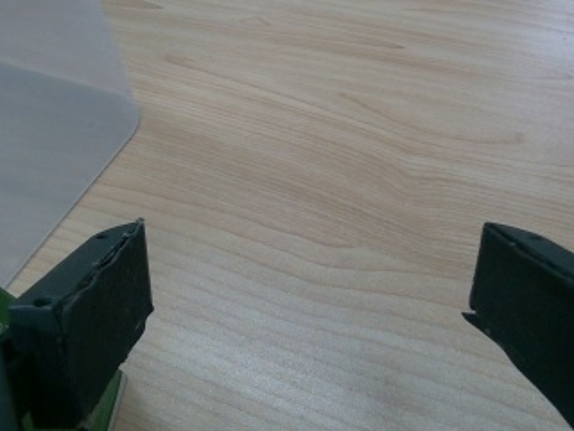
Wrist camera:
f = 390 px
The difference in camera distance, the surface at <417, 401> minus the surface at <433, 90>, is -0.09 metres.
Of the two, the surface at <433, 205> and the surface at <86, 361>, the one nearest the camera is the surface at <86, 361>.
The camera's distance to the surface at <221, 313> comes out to 0.15 metres.
